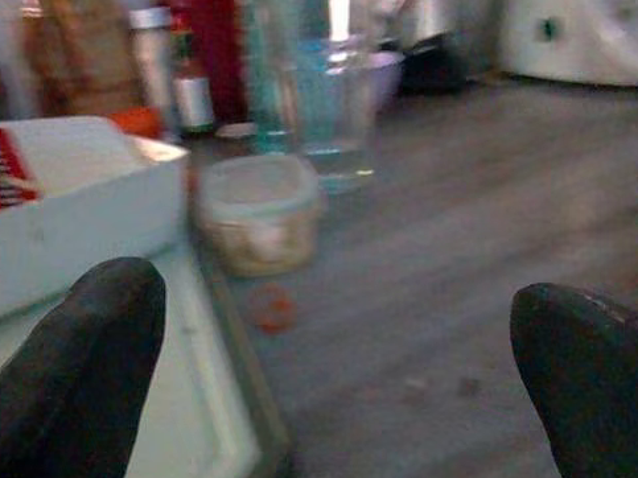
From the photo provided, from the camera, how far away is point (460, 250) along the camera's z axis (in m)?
0.319

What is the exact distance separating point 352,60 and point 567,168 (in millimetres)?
185

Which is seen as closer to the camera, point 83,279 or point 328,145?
point 83,279

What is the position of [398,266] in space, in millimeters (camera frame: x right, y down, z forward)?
(45, 16, 308)

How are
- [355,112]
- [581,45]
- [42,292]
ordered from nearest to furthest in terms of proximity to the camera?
[42,292]
[355,112]
[581,45]

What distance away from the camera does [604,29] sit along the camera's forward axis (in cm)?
55.7

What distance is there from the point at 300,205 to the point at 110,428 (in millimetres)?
227

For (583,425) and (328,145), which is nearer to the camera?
(583,425)

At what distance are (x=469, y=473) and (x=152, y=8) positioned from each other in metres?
0.549

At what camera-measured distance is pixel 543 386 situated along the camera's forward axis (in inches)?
3.55

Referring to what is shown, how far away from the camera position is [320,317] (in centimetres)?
27.0

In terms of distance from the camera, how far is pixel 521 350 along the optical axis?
9.8 centimetres

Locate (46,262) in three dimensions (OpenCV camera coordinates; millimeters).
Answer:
(-128, 11, 246)

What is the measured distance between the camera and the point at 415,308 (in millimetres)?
270

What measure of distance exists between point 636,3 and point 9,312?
0.633 m

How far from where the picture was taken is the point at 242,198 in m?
0.303

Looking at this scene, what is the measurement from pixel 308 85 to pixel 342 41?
3.8cm

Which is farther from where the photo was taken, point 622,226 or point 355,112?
point 355,112

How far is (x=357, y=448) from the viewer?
0.638ft

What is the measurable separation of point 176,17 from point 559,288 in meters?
0.568

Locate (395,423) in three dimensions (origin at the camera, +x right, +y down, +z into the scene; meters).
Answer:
(0.030, 0.071, 0.204)

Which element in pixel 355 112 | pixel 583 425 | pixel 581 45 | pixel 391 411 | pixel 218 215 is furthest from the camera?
pixel 581 45

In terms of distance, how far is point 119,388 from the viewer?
77 millimetres
